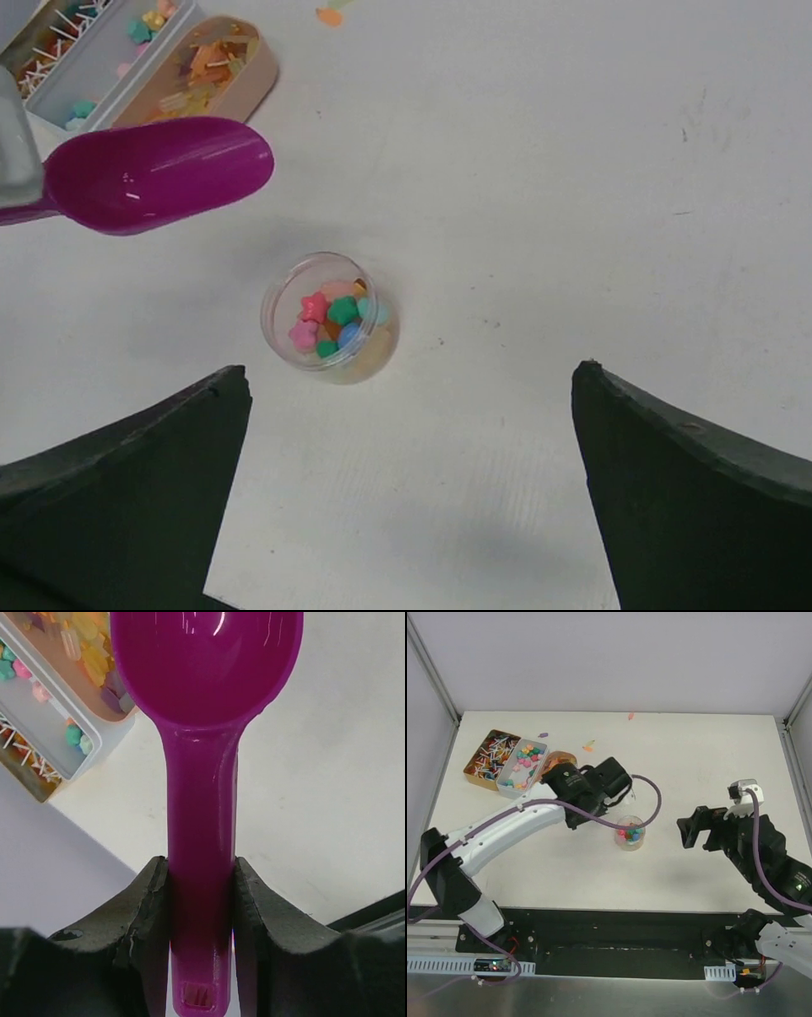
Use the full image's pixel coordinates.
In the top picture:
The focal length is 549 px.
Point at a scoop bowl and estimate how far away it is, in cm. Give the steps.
Position in the image: (160, 172)
Opposite edges: (145, 125), (161, 225)
Size in the image = √((161 − 145)² + (225 − 125)²) = 101 px
Actual size ≈ 6.0 cm
Distance = focal length × actual size ÷ size in the image = 549 × 6.0 ÷ 101 = 32.6 cm
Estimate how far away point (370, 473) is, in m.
0.38
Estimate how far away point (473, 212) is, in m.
0.44
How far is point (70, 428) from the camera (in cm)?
46.1
